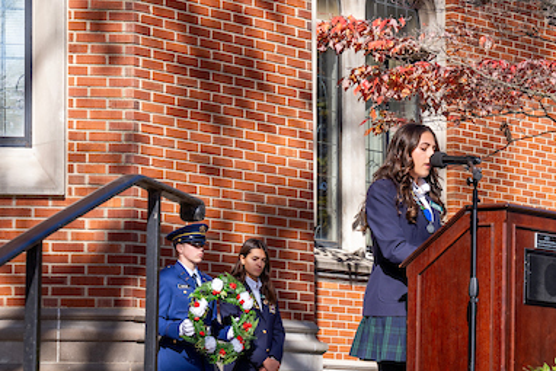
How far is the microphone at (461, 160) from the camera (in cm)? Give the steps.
Opposite edges: (430, 158), (480, 163)
Physical size parallel to the image plane ≈ 25.2 cm
Apparent size = √((480 − 430)² + (163 − 158)²) = 50 px
Focal length ≈ 2460 px
Depth = focal length × physical size / apparent size = 2460 × 25.2 / 50 = 1239.8 cm
